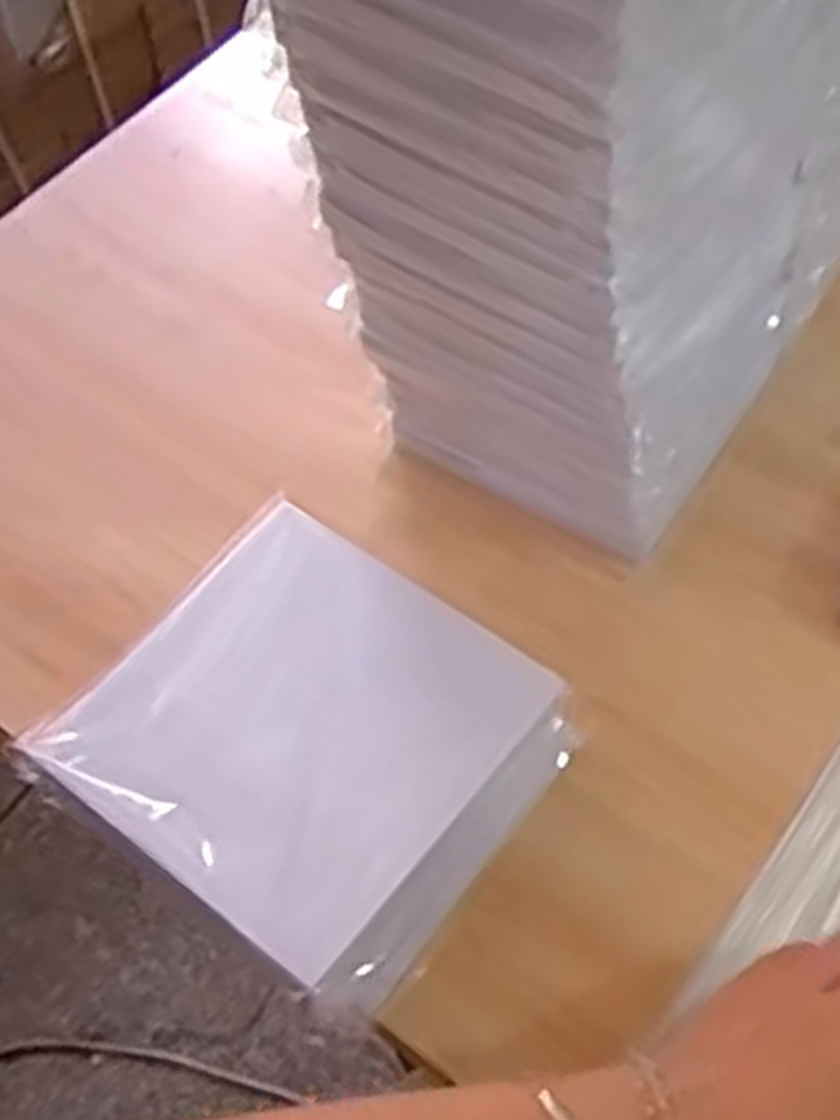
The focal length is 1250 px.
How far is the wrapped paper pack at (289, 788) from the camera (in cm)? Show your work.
Edge pixels: (157, 622), (474, 881)
Actual span ≈ 16.9 cm
Apparent span = √((474 - 157)² + (881 - 622)²) = 409 px
Depth = focal length · actual span / apparent span = 1250 · 16.9 / 409 = 51.7 cm
